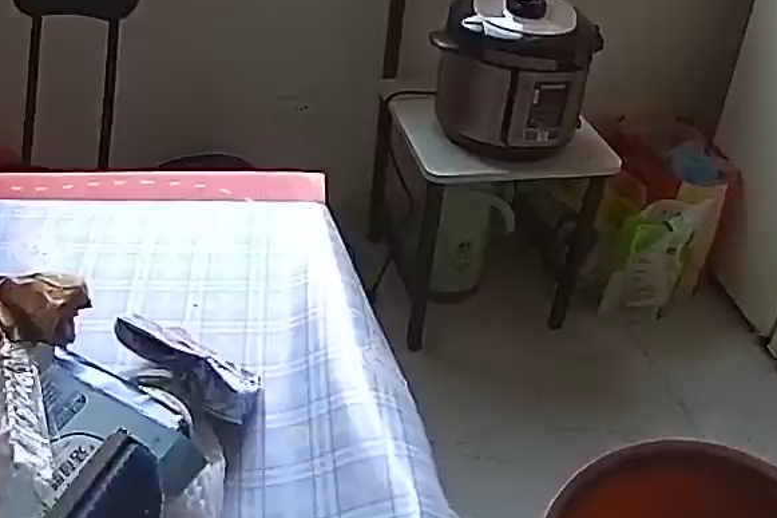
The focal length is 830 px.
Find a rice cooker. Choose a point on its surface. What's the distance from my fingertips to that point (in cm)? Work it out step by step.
Where the fingertips would meet: pixel (492, 429), depth ~ 12.9 cm
Rice cooker: pixel (516, 50), depth ~ 137.0 cm
Ahead = object depth - fingertip depth = 137.0 - 12.9 = 124.1 cm
Right of the fingertips ~ 5.1 cm
Down from the fingertips ~ -29.1 cm
Straight-line distance = sqrt(ahead**2 + right**2 + down**2) = sqrt(124.1**2 + 5.1**2 + (-29.1)**2) = 127.6 cm
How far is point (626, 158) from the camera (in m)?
1.90
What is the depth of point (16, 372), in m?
0.47
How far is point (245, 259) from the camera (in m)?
0.71
